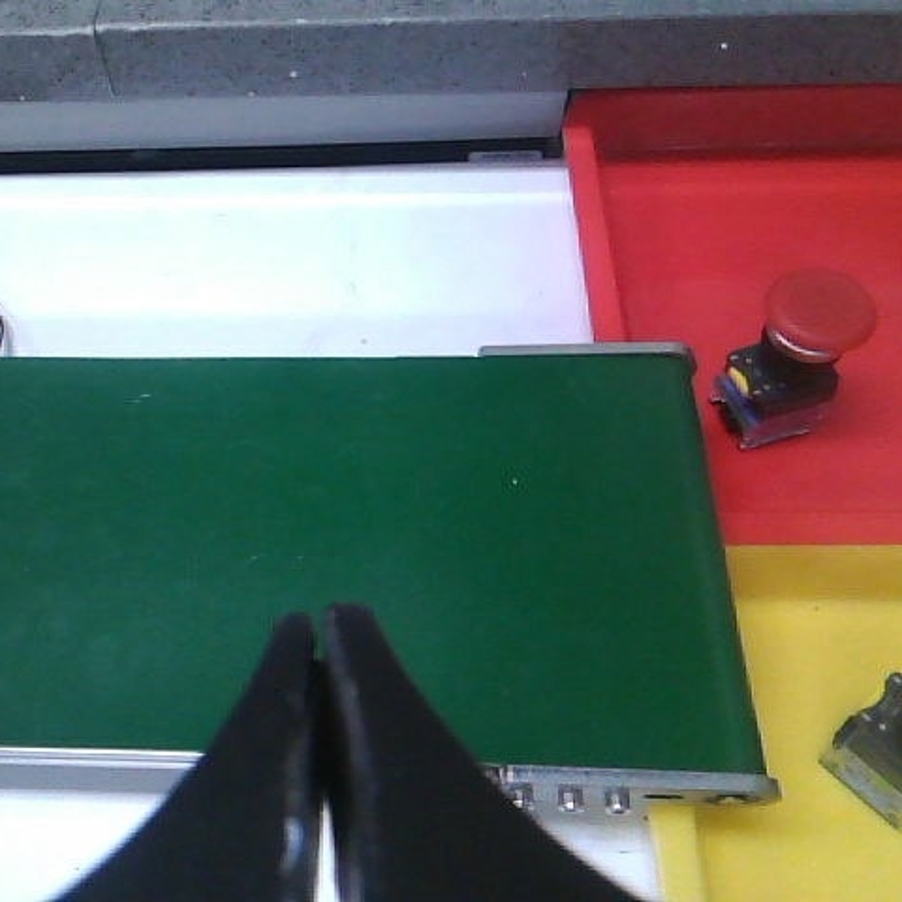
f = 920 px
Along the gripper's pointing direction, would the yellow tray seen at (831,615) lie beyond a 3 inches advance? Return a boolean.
true
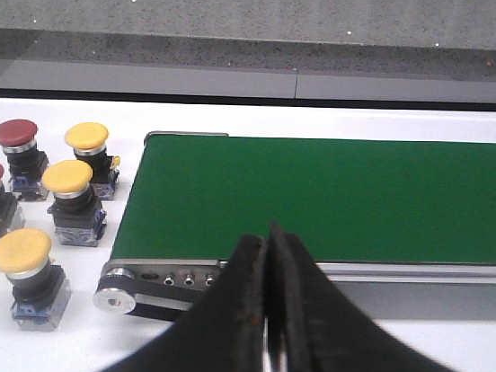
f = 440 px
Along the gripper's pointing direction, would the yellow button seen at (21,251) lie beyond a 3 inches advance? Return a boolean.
true
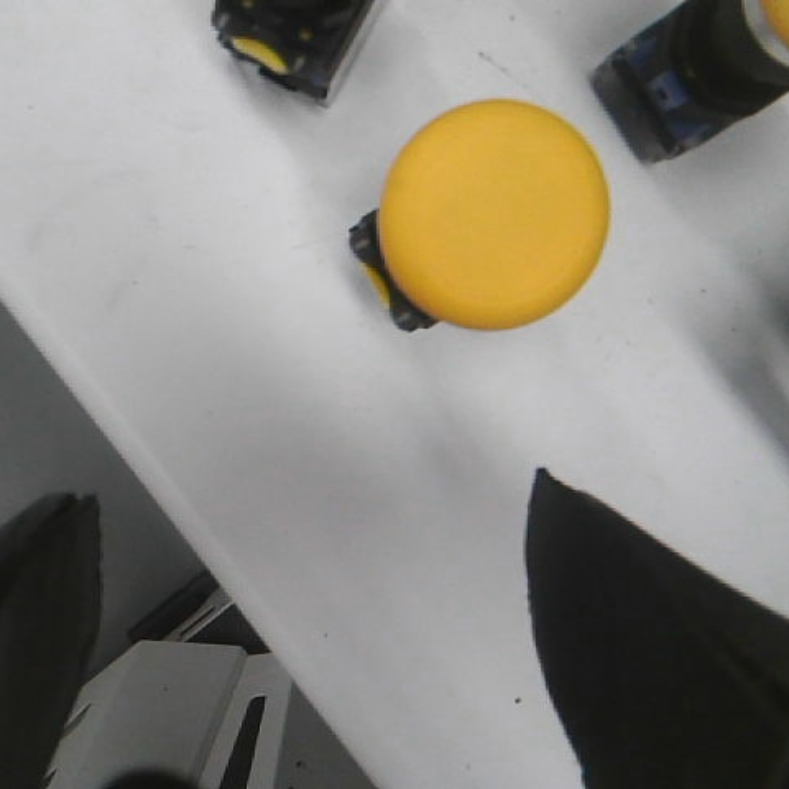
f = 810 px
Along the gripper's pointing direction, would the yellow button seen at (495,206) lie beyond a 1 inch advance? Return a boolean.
true
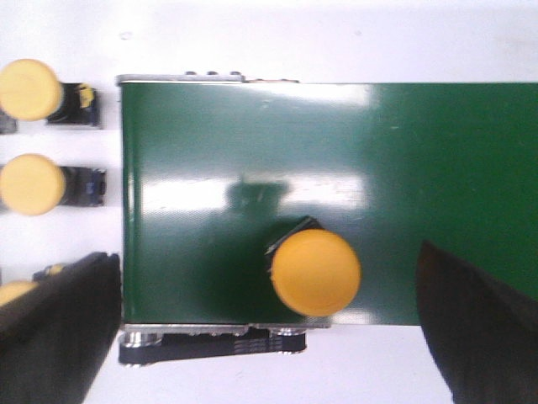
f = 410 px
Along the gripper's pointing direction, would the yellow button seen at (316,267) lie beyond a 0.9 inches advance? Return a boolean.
true
